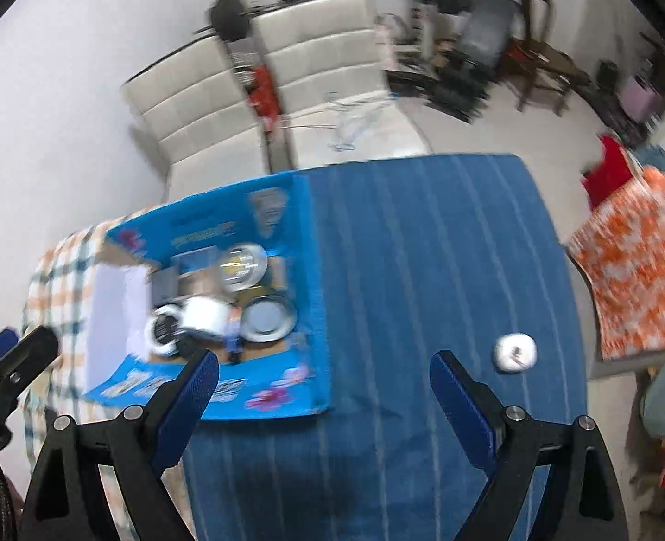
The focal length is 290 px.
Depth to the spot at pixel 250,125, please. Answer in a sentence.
The camera is separated from the spot at pixel 250,125 by 92.9 cm.

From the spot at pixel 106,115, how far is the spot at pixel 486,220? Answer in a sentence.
The distance of the spot at pixel 106,115 from the spot at pixel 486,220 is about 124.5 cm.

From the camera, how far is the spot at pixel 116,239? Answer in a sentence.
In camera coordinates, the spot at pixel 116,239 has a depth of 34.0 cm.

